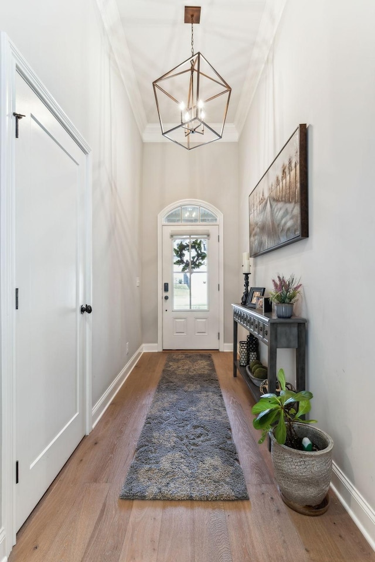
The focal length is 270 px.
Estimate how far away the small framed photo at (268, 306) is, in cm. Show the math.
Edge pixels: (267, 297), (267, 313)
True size ≈ 13.0 cm
Size in pixels = 313 - 297 = 16 px
Depth = focal length · true size / size in pixels = 270 · 13.0 / 16 = 219.4 cm
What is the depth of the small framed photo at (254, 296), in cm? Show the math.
Edge pixels: (258, 287), (253, 308)
True size ≈ 21.7 cm
Size in pixels = √((258 - 253)² + (308 - 287)²) = 22 px
Depth = focal length · true size / size in pixels = 270 · 21.7 / 22 = 266.3 cm
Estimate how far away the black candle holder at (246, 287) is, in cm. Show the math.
Edge pixels: (247, 273), (244, 305)
True size ≈ 36.4 cm
Size in pixels = √((247 - 244)² + (305 - 273)²) = 32 px
Depth = focal length · true size / size in pixels = 270 · 36.4 / 32 = 307.1 cm
